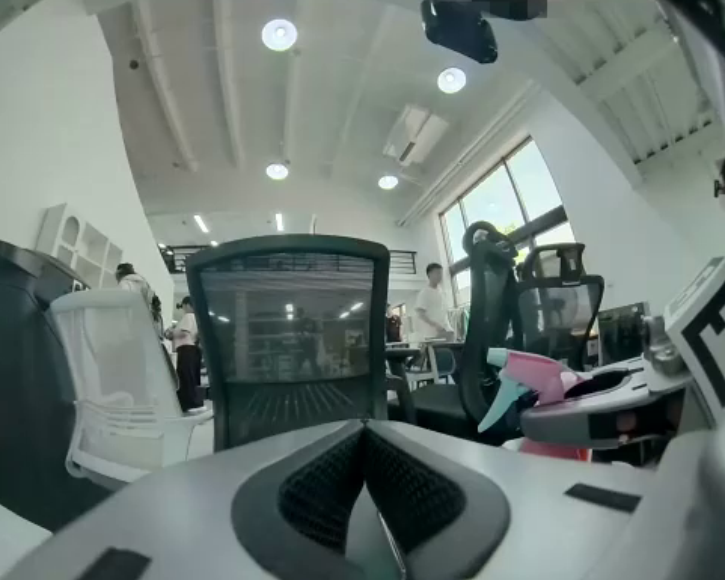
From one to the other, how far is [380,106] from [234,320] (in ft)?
17.290

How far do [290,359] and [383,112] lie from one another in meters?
5.363

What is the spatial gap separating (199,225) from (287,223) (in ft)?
7.805

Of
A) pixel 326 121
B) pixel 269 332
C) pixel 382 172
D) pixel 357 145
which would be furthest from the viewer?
pixel 382 172

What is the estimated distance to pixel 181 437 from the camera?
401 millimetres

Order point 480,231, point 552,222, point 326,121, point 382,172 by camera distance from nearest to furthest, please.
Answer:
point 480,231 → point 552,222 → point 326,121 → point 382,172

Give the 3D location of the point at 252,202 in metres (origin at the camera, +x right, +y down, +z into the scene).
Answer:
(-2.803, -2.280, 5.370)

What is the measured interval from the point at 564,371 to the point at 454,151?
217.02 inches

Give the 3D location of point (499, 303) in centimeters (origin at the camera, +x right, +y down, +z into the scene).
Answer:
(49.5, 4.4, 75.2)

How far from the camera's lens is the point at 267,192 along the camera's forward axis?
17.970ft

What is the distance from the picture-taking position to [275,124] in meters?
4.527

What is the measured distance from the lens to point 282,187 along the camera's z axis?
557.6cm

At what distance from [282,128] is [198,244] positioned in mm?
3628

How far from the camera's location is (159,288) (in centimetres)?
287.4

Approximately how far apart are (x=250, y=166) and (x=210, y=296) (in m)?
6.421

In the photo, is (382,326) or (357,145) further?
(357,145)

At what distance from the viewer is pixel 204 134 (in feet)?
14.141

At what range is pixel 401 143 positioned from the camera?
14.276 feet

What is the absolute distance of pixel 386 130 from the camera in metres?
4.555

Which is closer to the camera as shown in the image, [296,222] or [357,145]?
[357,145]

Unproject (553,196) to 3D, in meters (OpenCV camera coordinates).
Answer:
(3.245, -1.647, 3.112)

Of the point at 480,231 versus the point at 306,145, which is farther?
the point at 306,145

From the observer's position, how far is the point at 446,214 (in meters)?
5.747
